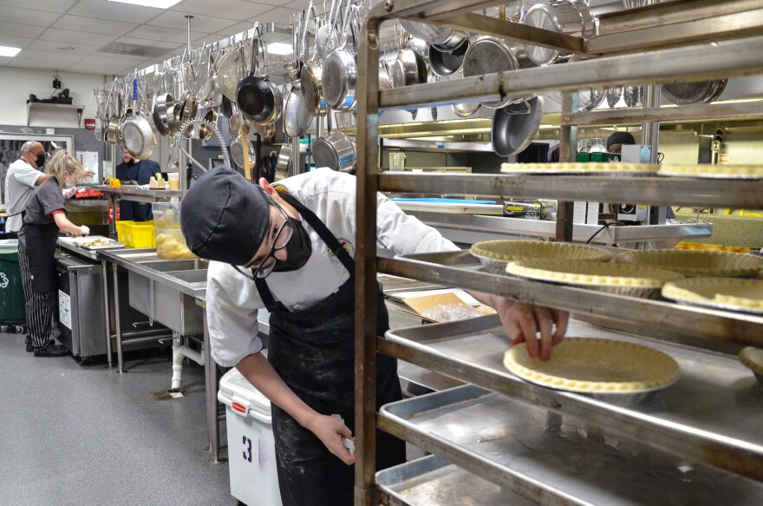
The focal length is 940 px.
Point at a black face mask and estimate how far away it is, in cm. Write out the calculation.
Pixel: (296, 249)
Opposite edges: (289, 271), (301, 221)
Size in the image = √((301 - 289)² + (271 - 221)²) = 51 px
Physical size ≈ 10.4 cm
Distance = focal length · physical size / size in the image = 940 · 10.4 / 51 = 191.7 cm
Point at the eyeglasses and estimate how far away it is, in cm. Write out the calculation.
Pixel: (277, 245)
Opposite edges: (253, 279), (286, 216)
Size in the image = √((286 - 253)² + (279 - 216)²) = 71 px
Physical size ≈ 14.3 cm
Distance = focal length · physical size / size in the image = 940 · 14.3 / 71 = 189.3 cm
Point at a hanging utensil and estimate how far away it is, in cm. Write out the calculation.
Pixel: (139, 131)
Opposite edges: (136, 71), (140, 159)
Size in the image = √((140 - 136)² + (159 - 71)²) = 88 px
Physical size ≈ 45.0 cm
Distance = focal length · physical size / size in the image = 940 · 45.0 / 88 = 480.7 cm
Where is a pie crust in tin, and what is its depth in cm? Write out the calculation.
Pixel: (596, 367)
Opposite edges: (504, 364), (679, 371)
Size in the image = √((679 - 504)² + (371 - 364)²) = 175 px
Physical size ≈ 28.9 cm
Distance = focal length · physical size / size in the image = 940 · 28.9 / 175 = 155.2 cm
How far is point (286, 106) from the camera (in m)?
3.58
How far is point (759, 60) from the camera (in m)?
1.23
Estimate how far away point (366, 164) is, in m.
1.62
